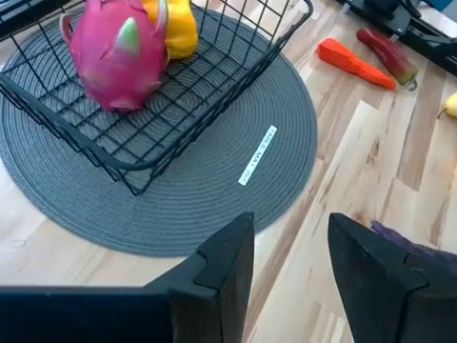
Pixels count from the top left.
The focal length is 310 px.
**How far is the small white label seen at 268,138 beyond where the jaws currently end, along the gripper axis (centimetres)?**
29

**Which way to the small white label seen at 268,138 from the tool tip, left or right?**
left

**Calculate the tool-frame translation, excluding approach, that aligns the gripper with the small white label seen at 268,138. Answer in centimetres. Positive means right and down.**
(-1, 4)

